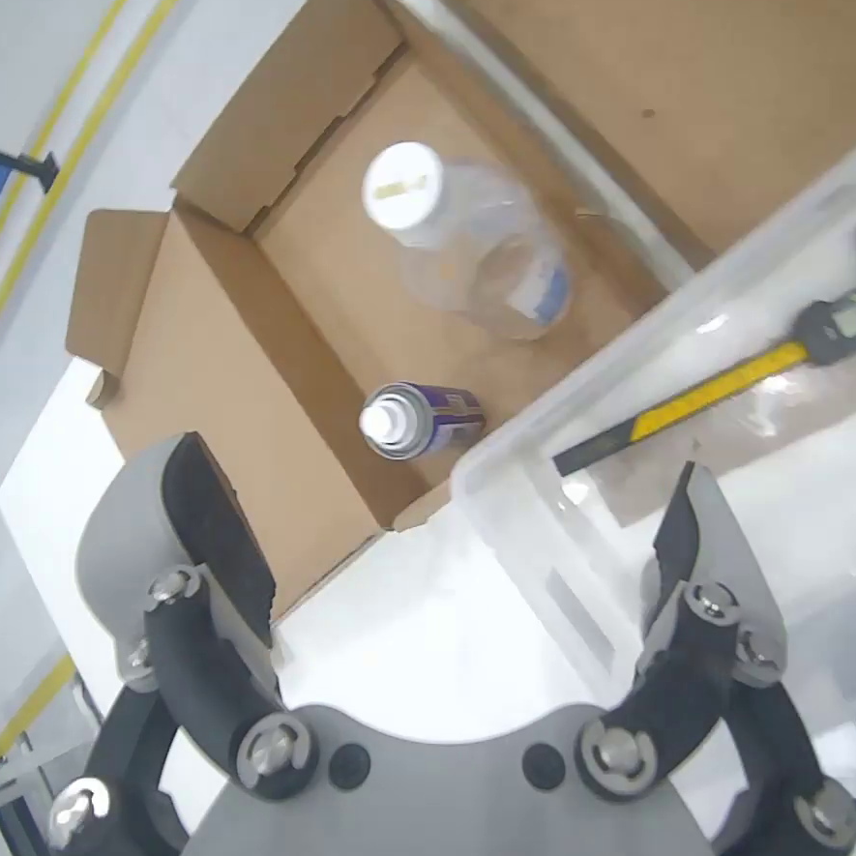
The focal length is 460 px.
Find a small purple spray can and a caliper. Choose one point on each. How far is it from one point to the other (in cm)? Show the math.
Small purple spray can: pixel (417, 420), depth ≈ 26.0 cm
Caliper: pixel (755, 363), depth ≈ 26.4 cm
Gap in the image plane ≈ 19.9 cm
Depth gap = 26.4 − 26.0 = 0.4 cm
Straight-line distance = √(gap in the image plane² + depth gap²) = √(19.9² + 0.4²) = 19.9 cm
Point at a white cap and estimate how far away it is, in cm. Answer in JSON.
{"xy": [403, 187], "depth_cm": 15.5}
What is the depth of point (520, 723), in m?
0.344
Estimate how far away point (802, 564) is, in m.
0.270
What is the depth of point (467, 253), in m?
0.196
